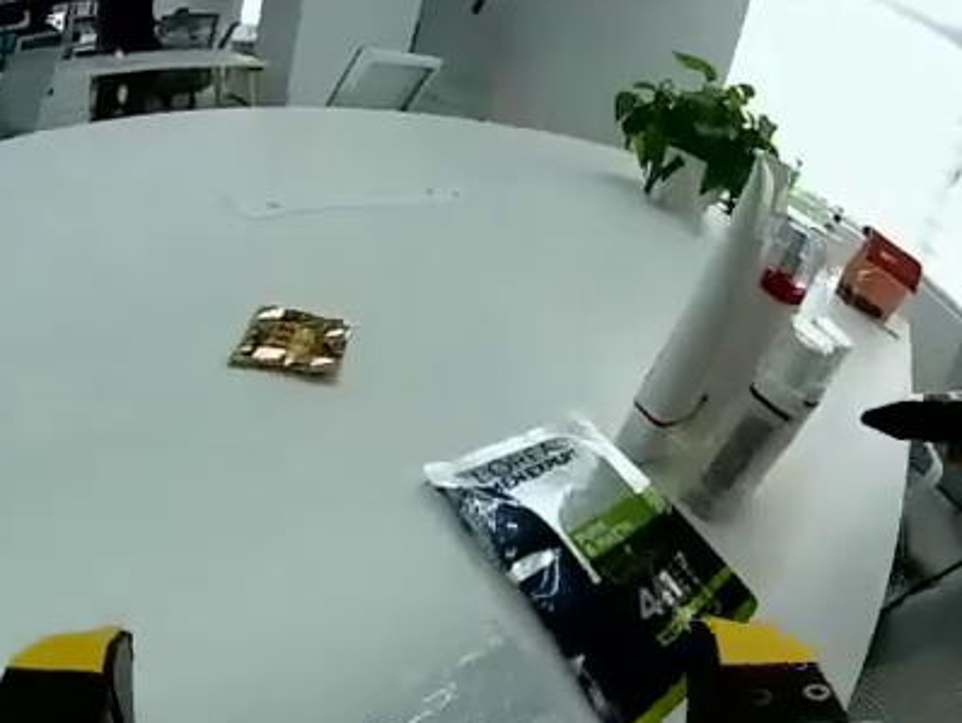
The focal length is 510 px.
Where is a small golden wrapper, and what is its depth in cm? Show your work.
Pixel: (286, 339)
Edges: (246, 334), (344, 348)
Apparent span = sqrt((344 - 246)^2 + (348 - 334)^2) = 99 px
True span: about 6.2 cm
Distance from the camera = focal length * true span / apparent span = 510 * 6.2 / 99 = 31.9 cm
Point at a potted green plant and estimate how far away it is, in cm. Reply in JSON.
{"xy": [699, 136], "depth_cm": 73.7}
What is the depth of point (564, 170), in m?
0.910
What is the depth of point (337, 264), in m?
0.397
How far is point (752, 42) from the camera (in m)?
1.582
